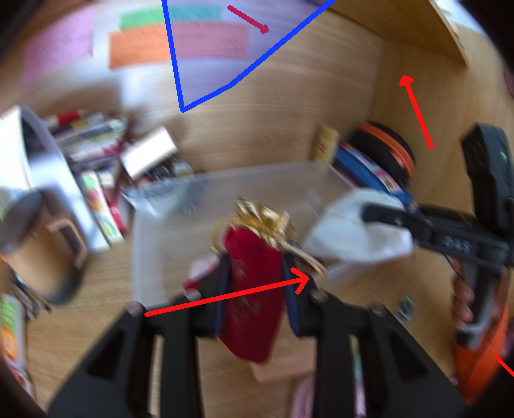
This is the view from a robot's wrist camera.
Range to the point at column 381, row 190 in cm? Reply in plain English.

Measured from the camera, the point at column 381, row 190 is 28.8 centimetres away.

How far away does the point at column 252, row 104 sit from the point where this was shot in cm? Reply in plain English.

The point at column 252, row 104 is at a depth of 29.8 centimetres.

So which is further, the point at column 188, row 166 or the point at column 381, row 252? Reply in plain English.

Of the point at column 188, row 166 and the point at column 381, row 252, the camera is farther from the point at column 188, row 166.

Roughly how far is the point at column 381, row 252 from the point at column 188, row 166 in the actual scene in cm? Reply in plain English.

A straight line from the point at column 381, row 252 to the point at column 188, row 166 would be 25.7 centimetres long.

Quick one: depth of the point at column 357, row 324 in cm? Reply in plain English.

The camera is separated from the point at column 357, row 324 by 6.1 centimetres.

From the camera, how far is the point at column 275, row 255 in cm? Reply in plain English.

The camera's distance to the point at column 275, row 255 comes out to 10.9 centimetres.

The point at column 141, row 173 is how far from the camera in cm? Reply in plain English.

The depth at the point at column 141, row 173 is 22.3 centimetres.

